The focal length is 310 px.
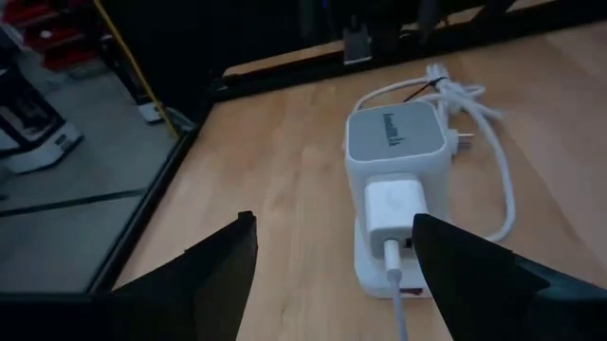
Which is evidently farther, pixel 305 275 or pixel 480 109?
pixel 480 109

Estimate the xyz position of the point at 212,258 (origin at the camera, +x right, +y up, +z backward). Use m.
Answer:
(-0.021, -0.020, -0.071)

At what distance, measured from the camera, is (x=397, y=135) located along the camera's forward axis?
0.194 m

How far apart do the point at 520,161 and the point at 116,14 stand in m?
1.417

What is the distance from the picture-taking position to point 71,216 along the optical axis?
205.2cm

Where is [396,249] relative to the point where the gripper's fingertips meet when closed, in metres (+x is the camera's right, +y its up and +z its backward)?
(0.038, -0.021, -0.052)

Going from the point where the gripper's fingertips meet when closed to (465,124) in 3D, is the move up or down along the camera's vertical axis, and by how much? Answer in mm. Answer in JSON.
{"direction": "up", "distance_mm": 83}

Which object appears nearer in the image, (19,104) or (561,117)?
(561,117)

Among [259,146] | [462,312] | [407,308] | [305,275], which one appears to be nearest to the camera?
[462,312]

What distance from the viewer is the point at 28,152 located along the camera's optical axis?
2.580 meters

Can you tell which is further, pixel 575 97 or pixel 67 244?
pixel 67 244

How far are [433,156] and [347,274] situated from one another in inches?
6.49

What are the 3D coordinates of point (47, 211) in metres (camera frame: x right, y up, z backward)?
(-1.840, -0.273, -2.167)

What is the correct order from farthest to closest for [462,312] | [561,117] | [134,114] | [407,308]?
[134,114]
[561,117]
[407,308]
[462,312]

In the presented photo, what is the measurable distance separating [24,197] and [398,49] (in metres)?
3.057

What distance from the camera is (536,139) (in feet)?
1.166

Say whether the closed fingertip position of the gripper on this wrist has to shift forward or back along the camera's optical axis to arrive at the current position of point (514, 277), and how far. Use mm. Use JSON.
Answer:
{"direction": "back", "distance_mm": 48}

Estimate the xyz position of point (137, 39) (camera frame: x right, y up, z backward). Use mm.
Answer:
(-684, 545, -1233)

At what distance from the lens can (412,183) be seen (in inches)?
6.90

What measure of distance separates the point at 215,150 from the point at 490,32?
20.58 inches

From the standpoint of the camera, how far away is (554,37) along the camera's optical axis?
0.503 meters

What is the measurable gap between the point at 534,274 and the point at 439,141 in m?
0.129

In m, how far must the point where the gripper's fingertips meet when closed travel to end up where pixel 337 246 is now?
0.221

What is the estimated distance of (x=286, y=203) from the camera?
1.273 ft

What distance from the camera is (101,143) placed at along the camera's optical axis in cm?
276.8

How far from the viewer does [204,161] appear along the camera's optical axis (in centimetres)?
50.4

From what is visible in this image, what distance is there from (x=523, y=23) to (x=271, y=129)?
0.477 metres
